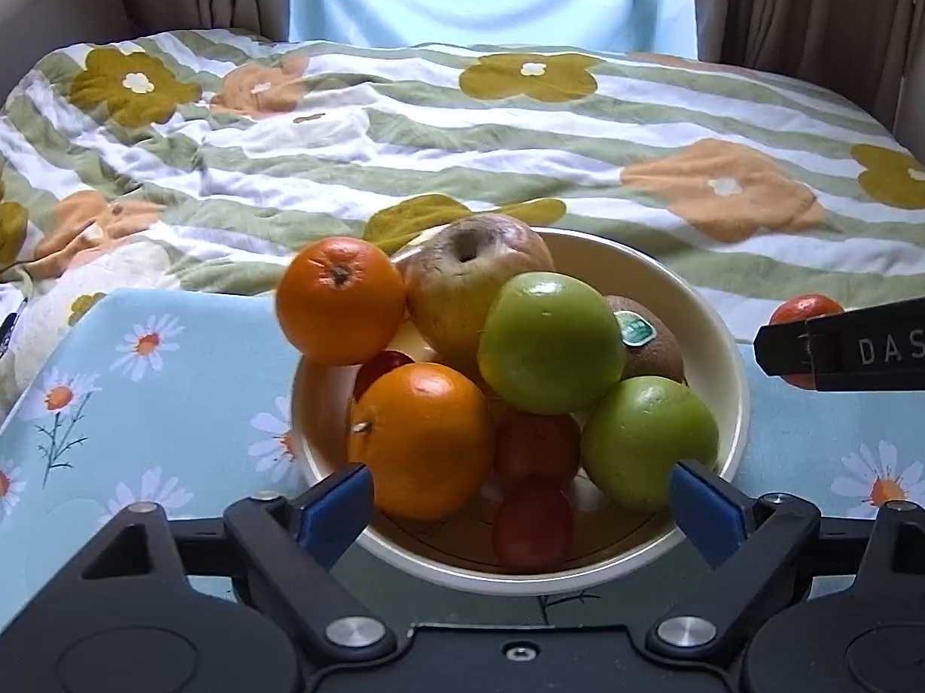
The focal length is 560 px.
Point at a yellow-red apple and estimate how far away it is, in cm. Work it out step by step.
Location: (469, 280)
Opposite edges: (426, 341), (512, 218)
Span in the image = sqrt((512 - 426)^2 + (341 - 218)^2) = 150 px
Physical span ≈ 6.9 cm
Distance from the camera = focal length * physical span / span in the image = 560 * 6.9 / 150 = 25.8 cm
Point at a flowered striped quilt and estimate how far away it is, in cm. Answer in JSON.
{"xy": [499, 139], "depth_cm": 83.7}
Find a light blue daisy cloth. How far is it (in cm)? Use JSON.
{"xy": [153, 393], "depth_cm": 27.5}
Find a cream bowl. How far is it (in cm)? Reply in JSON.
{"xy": [728, 380], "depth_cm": 23.9}
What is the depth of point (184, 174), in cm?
84.1
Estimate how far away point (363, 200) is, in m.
0.743
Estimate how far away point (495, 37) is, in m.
1.361
